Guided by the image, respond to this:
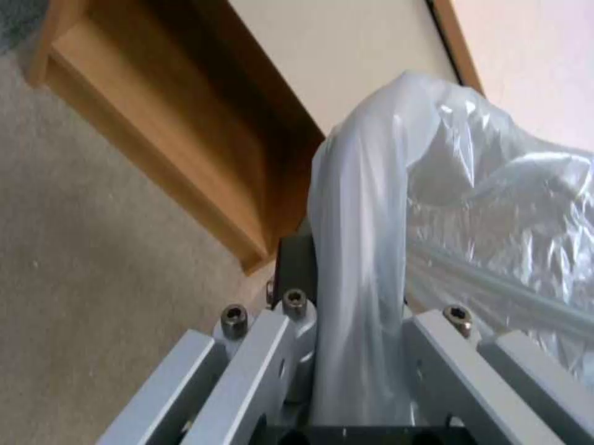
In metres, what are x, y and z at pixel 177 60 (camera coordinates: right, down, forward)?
(-0.204, -0.207, 0.519)

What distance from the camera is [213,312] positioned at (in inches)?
20.00

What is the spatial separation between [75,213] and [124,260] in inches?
2.91

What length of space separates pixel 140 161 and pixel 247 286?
25.0 centimetres

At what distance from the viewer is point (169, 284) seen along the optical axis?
46.0 cm

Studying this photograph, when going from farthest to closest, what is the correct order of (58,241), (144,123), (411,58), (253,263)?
(253,263) > (144,123) > (58,241) > (411,58)

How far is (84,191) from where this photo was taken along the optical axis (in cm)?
40.4

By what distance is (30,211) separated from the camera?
35.4 centimetres

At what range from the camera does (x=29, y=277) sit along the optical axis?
33.6cm

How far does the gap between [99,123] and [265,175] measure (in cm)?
28.8

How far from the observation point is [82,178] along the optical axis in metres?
0.41

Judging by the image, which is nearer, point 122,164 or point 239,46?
point 122,164

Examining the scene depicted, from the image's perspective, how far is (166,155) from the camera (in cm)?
44.1

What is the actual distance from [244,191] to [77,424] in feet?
1.10

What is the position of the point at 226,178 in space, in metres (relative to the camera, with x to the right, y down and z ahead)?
(-0.122, -0.056, 0.524)

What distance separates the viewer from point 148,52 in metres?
0.47

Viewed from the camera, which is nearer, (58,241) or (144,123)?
(58,241)

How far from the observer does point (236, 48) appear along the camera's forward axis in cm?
64.2

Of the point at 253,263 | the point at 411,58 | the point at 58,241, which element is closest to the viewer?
the point at 411,58

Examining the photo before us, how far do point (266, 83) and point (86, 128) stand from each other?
1.196ft

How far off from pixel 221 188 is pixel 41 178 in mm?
233

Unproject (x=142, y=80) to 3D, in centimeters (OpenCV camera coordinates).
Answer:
(-22.9, -15.7, 44.7)

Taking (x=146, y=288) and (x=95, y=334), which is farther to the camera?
(x=146, y=288)
